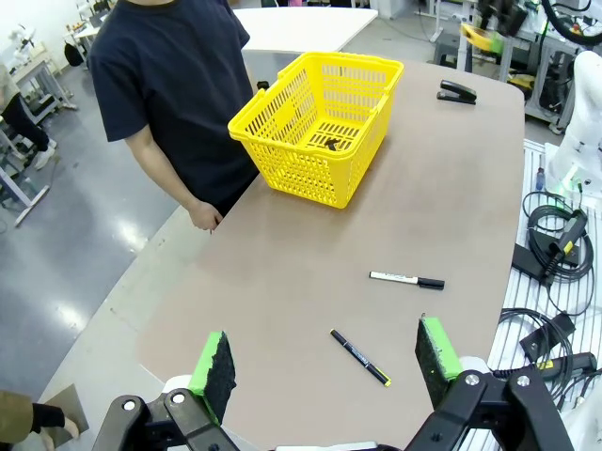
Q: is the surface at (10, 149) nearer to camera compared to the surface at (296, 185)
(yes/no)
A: no
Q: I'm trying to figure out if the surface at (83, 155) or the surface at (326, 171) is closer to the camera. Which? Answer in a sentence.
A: The surface at (326, 171) is closest.
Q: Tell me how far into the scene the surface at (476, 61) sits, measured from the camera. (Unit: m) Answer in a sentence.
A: The camera is 2.51 m from the surface at (476, 61).
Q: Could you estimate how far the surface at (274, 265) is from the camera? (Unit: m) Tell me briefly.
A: Depth: 0.65 m.
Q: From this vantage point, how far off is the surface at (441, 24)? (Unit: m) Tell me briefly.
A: Estimated at 3.00 m.
